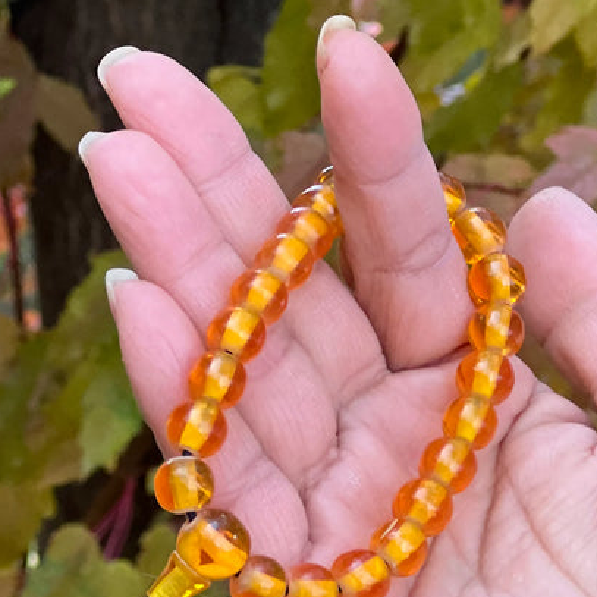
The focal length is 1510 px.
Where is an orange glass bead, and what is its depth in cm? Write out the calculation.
Location: (214, 544)
Edges: (179, 531), (247, 556)
Apparent size = sqrt((247 - 179)^2 + (556 - 531)^2) = 72 px
Physical size ≈ 1.1 cm
Distance = focal length * physical size / apparent size = 1510 * 1.1 / 72 = 23.1 cm
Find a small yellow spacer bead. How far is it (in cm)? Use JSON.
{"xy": [176, 585], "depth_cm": 24.1}
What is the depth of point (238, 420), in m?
0.262
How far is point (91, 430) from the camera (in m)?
0.271
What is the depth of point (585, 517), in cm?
25.9
